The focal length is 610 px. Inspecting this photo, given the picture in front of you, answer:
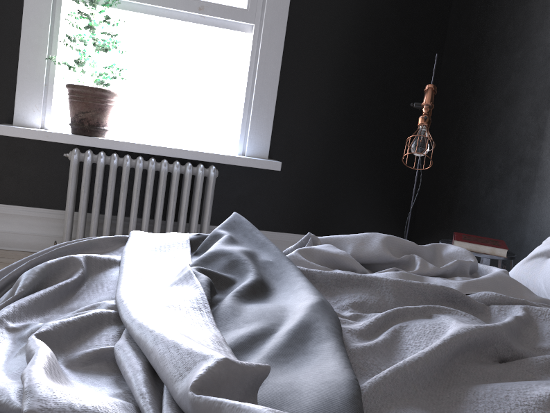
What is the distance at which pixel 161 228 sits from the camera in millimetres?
4792

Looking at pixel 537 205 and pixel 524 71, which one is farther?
pixel 524 71

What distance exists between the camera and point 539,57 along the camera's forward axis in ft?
12.7

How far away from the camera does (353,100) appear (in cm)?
500

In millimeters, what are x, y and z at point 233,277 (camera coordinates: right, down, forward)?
(-114, 196, 1694)

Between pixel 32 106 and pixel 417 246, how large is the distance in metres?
3.18

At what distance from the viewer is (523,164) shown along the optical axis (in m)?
3.91

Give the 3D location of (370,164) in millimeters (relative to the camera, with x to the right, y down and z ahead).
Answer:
(800, -353, 5117)

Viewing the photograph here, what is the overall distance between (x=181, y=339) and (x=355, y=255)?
125cm

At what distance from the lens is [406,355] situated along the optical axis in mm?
1413

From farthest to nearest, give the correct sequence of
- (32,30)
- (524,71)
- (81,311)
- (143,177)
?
(143,177) > (32,30) > (524,71) > (81,311)

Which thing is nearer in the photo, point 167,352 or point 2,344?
point 167,352

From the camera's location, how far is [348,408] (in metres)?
0.97

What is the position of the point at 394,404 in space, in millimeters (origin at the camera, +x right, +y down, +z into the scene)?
(214, 355, 1099)

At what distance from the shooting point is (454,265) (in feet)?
7.13

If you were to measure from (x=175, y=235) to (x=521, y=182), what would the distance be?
2.58m

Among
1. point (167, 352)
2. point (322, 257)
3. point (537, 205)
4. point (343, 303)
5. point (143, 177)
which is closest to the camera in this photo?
point (167, 352)

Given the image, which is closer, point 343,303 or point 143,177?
point 343,303

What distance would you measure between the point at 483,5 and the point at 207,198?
2.52 meters

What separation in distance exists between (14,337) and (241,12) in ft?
12.1

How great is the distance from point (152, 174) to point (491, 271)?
107 inches

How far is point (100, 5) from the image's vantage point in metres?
4.25

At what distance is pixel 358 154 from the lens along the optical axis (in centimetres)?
508
